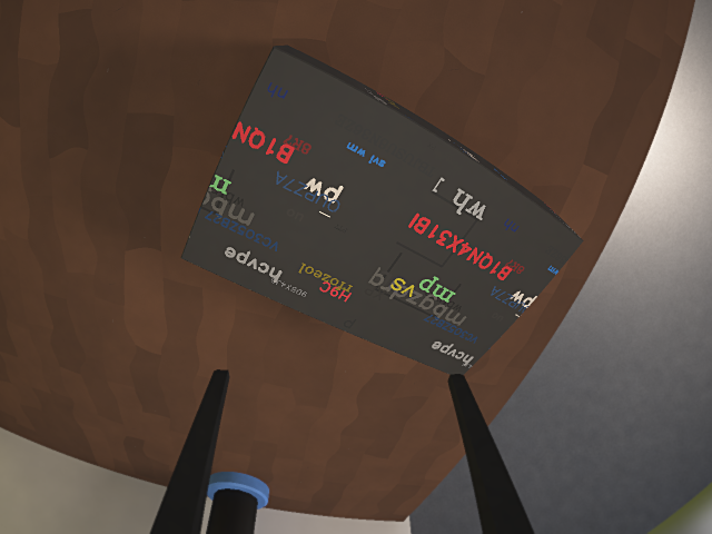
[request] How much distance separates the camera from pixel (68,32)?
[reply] 8.1 inches
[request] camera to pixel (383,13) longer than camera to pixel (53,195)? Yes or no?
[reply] no
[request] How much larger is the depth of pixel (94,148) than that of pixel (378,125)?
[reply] 2.2 inches
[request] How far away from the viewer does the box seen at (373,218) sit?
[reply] 9.0 inches
